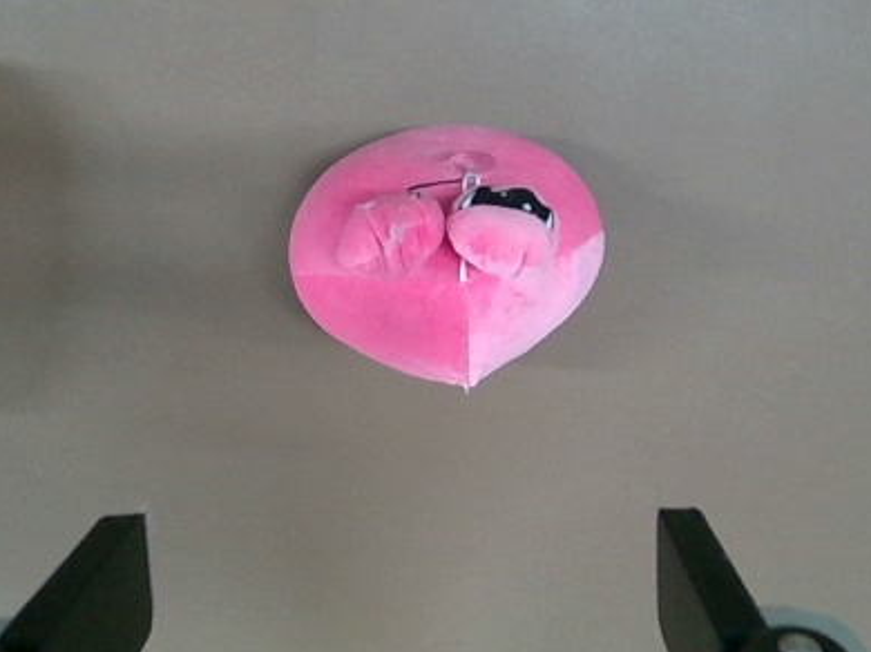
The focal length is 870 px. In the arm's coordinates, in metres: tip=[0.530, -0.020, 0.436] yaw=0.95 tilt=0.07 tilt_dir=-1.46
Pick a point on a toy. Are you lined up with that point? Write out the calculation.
Toy: pixel (450, 251)
Spot straight below the gripper: (462, 248)
Offset right in the image ≈ -0.008 m
Offset up in the image ≈ -0.007 m
Image right, in the arm's axes = (cos(yaw), sin(yaw)) = (cos(0.95), sin(0.95)) = (0.582, 0.813)
Image up, in the arm's axes = (-sin(yaw), cos(yaw)) = (-0.813, 0.582)
Move = offset right × image right + offset up × image up = -0.008 × (0.582, 0.813) + (-0.007) × (-0.813, 0.582) = (0.001, -0.011) m
Target = tip + move = (0.530, -0.020) + (0.001, -0.011) = (0.531, -0.031) m
Length of the move = √(0.001² + (-0.011)²) = 0.011 m
Lined up (within 0.02 m)? 0.011 < 0.02, so yes
